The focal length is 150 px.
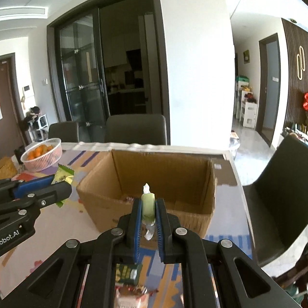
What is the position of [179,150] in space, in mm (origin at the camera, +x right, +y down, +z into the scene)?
(114, -15, 647)

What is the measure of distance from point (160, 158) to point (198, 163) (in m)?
0.084

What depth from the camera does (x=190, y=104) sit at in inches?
50.35

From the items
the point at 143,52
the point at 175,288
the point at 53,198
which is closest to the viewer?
the point at 53,198

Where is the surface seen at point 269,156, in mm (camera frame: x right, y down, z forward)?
(1886, 5, 1900)

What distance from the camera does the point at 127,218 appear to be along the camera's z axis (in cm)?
8.9

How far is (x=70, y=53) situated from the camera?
1358mm

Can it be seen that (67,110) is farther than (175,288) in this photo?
Yes

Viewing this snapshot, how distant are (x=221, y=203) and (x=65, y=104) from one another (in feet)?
7.023

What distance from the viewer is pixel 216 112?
4.098 ft

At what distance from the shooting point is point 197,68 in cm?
109.7

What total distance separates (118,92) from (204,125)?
8.959 feet

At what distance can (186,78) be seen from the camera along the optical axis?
46.01 inches

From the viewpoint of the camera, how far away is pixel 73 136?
0.868m

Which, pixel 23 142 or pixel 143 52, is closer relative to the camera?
pixel 143 52

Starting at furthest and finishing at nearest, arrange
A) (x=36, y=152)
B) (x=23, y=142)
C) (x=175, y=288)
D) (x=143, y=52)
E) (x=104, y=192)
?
(x=23, y=142)
(x=143, y=52)
(x=36, y=152)
(x=104, y=192)
(x=175, y=288)

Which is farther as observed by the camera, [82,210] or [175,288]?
[82,210]

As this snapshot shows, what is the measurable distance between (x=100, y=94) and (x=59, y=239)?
5.266 ft

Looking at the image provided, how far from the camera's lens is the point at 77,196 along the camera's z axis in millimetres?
420

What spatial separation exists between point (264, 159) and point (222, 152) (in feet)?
6.016

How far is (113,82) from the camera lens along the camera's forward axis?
11.454 feet

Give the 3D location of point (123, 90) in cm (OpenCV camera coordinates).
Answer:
(-72.3, -158.7, 341.4)

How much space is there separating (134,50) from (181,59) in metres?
2.498
